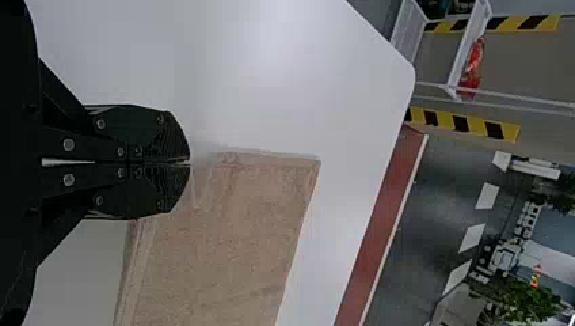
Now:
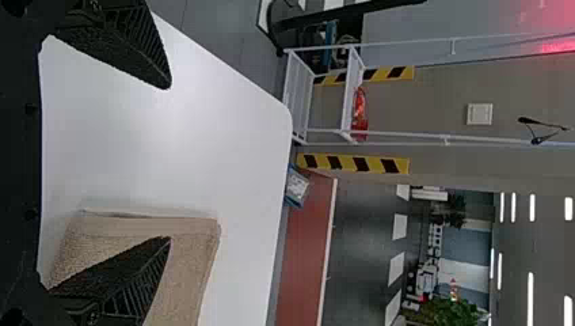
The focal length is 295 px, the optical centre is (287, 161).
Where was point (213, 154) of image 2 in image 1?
[352, 103]
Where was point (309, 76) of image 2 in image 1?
[422, 22]
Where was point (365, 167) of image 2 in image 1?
[464, 128]
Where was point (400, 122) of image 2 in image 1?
[521, 84]
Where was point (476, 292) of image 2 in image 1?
[565, 285]
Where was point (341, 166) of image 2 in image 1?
[437, 123]
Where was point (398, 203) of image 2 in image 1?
[491, 171]
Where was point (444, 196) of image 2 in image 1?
[554, 174]
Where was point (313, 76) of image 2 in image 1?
[426, 22]
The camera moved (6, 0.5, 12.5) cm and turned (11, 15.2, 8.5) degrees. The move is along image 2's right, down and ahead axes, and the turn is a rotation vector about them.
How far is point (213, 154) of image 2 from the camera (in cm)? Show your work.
Match in image 1: (352, 103)
Lens distortion: small
Without the rotation = (352, 103) rotated by (-11, -15.2, -8.5) degrees = (268, 158)
Parallax in x = 268 - 213 = 55 px
Pixels from centre = 268 - 287 = -19 px
Depth = (focal length * move right - pixels from centre * move ahead) / parallax = (295 * 6 - (-19) * 12.5) / 55 = (1770 - (-237.5)) / 55 = 2007.5 / 55 = 36.5 cm
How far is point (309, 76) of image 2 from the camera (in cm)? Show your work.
Match in image 1: (422, 22)
Lens distortion: small
Without the rotation = (422, 22) rotated by (-11, -15.2, -8.5) degrees = (315, 83)
Parallax in y = 83 - 76 = 7 px, too small to triangulate
Depth: about 217.7 cm
